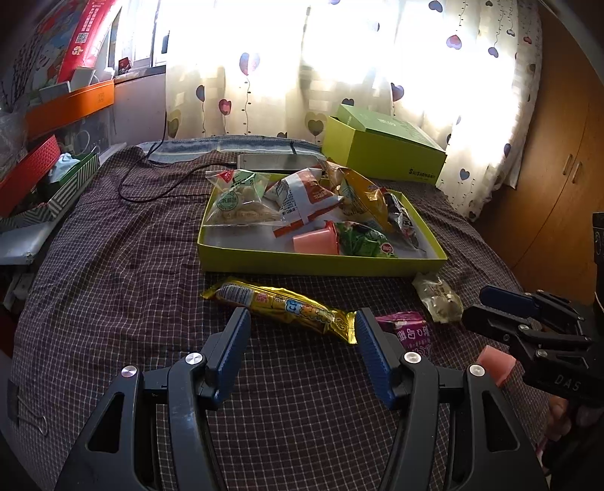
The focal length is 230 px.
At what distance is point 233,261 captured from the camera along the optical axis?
0.203m

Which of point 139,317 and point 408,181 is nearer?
point 139,317

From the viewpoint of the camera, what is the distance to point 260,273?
0.722 feet

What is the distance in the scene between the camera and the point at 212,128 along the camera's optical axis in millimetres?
531

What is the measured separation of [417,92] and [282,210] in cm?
68.4

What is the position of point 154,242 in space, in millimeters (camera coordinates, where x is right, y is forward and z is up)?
(-165, 227, 13)

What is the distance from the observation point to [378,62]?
486mm

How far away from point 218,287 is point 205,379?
131mm

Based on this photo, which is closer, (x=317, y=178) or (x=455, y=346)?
(x=455, y=346)

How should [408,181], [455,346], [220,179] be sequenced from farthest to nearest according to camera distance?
[408,181], [220,179], [455,346]

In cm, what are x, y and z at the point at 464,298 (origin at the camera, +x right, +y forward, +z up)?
(21.4, 24.3, -5.9)

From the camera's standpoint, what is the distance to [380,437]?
0.128 m

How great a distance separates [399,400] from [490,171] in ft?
3.415

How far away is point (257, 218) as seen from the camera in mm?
228

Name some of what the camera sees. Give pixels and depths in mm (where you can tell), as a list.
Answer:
- curtained window (340, 57)
- bed (113, 264): 190 mm
- tray (264, 264): 210 mm
- gold bar (287, 306): 179 mm

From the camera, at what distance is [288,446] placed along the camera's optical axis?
0.119m

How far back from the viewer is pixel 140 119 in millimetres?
476

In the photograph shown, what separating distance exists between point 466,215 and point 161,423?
1.147 meters
